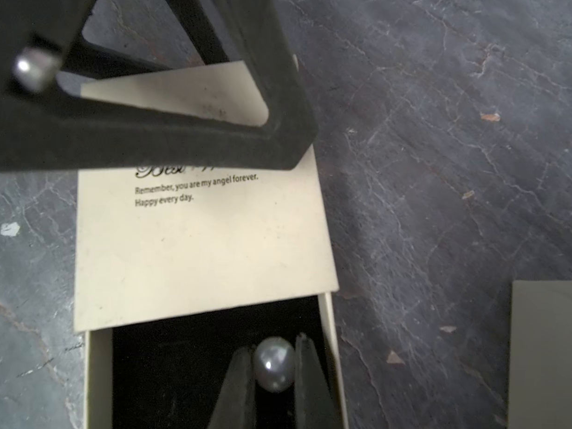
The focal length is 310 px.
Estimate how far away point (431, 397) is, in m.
0.117
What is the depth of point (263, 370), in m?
0.083
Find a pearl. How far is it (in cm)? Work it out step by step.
Pixel: (274, 364)
Endpoints: (253, 364), (295, 364)
Size in pixels = 295 - 253 = 42 px
Real size ~ 1.1 cm
Depth = focal length * real size / size in pixels = 310 * 1.1 / 42 = 8.1 cm
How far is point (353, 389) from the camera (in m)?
0.118
